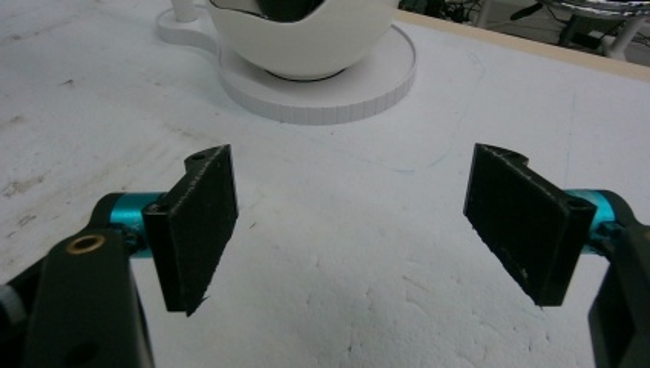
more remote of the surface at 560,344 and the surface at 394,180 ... The surface at 394,180
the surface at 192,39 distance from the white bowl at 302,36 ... 16.5 centimetres
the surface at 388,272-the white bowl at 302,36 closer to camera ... The surface at 388,272
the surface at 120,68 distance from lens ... 28.8 centimetres
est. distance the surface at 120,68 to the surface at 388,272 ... 28.2 centimetres
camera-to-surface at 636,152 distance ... 21.8 centimetres
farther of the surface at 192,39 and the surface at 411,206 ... The surface at 192,39
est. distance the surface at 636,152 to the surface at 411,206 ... 16.2 centimetres
